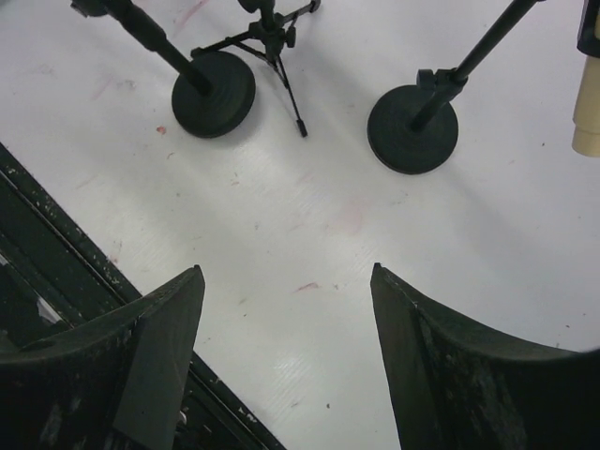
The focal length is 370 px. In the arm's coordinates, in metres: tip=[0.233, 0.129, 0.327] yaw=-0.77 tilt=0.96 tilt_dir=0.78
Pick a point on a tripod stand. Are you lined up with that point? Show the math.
Tripod stand: at (274, 42)
Spot straight below the gripper: (291, 265)
Gap right in the image ≈ -0.015 m
Gap up in the image ≈ 0.240 m
Image right, in the arm's axes = (cos(yaw), sin(yaw)) = (cos(-0.77), sin(-0.77)) = (0.718, -0.696)
Image up, in the arm's axes = (-sin(yaw), cos(yaw)) = (0.696, 0.718)
Move = gap right · image right + gap up · image up = -0.015 · (0.718, -0.696) + 0.240 · (0.696, 0.718) = (0.156, 0.183) m
Target = tip + move = (0.233, 0.129) + (0.156, 0.183) = (0.389, 0.312) m
Distance to move = √(0.156² + 0.183²) = 0.240 m
Lined up (within 0.02 m)? 0.240 ≥ 0.02, so no
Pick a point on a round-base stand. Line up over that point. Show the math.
Round-base stand: at (409, 152)
Spot straight below the gripper: (291, 265)
Gap right in the image ≈ 0.150 m
Gap up in the image ≈ 0.138 m
Image right, in the arm's axes = (cos(yaw), sin(yaw)) = (cos(-0.77), sin(-0.77)) = (0.718, -0.696)
Image up, in the arm's axes = (-sin(yaw), cos(yaw)) = (0.696, 0.718)
Move = gap right · image right + gap up · image up = 0.150 · (0.718, -0.696) + 0.138 · (0.696, 0.718) = (0.204, -0.005) m
Target = tip + move = (0.233, 0.129) + (0.204, -0.005) = (0.437, 0.124) m
Distance to move = √(0.204² + (-0.005)²) = 0.204 m
Lined up before moving (within 0.02 m)? 0.204 ≥ 0.02, so no
